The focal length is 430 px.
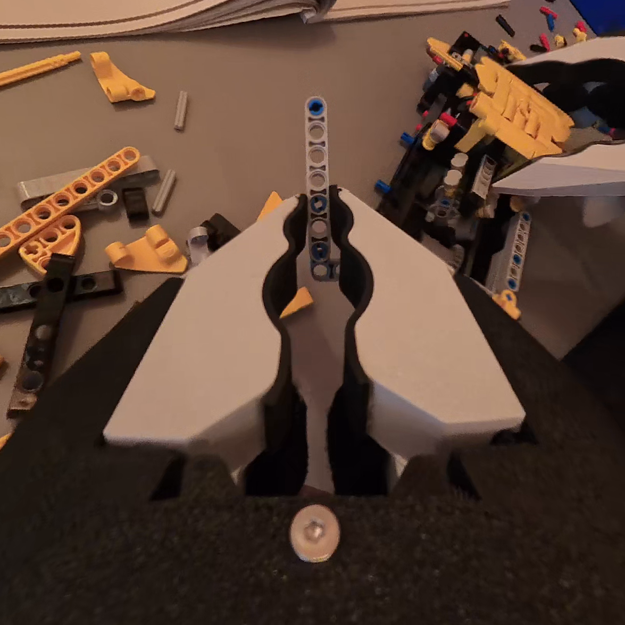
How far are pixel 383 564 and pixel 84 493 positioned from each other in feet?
0.130

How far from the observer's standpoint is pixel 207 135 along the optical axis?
0.210 m

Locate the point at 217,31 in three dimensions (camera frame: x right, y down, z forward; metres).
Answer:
(-0.057, -0.168, 0.230)

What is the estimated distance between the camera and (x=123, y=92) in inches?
7.45

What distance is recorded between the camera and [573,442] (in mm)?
67

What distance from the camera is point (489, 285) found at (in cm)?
21.7

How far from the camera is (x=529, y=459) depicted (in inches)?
2.56

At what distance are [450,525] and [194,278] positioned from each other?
0.220 feet

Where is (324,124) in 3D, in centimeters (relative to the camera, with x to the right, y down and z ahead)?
(0.4, -6.3, 13.3)

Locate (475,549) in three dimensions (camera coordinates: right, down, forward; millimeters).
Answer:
(19, 26, 54)

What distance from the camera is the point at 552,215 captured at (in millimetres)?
307

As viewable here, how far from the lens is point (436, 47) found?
0.915ft

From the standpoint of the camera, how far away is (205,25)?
22.5 cm

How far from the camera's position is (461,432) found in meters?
0.068
